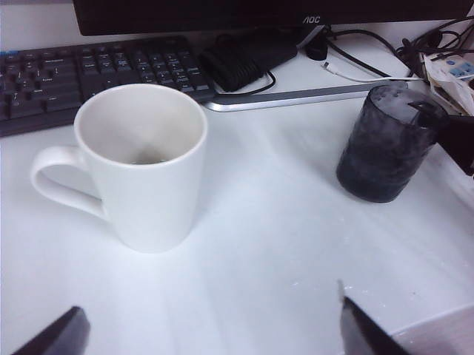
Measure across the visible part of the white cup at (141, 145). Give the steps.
Actual size ≈ 12.4 cm
Edges: (99, 217), (175, 89)
Size in the image = √((175 − 99)² + (217 − 89)²) = 149 px
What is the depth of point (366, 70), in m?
0.532
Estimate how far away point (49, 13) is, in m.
0.408
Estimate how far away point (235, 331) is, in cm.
26.5
